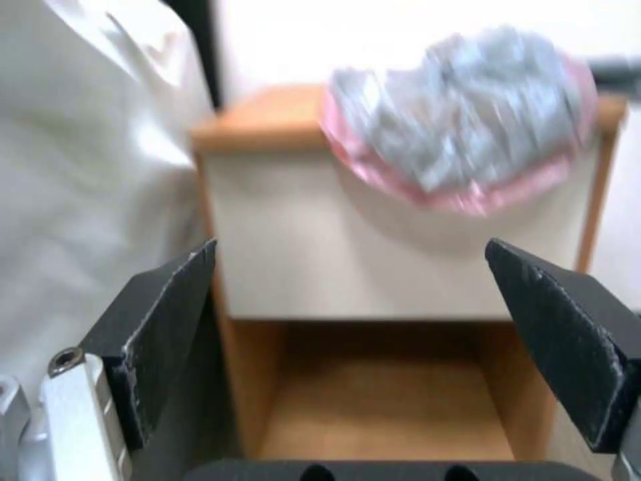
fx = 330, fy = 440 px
Locate a white drawer and estimate the distance from the camera (centimeters). [334, 254], 32 cm
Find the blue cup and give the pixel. The camera can't see the blue cup from here.
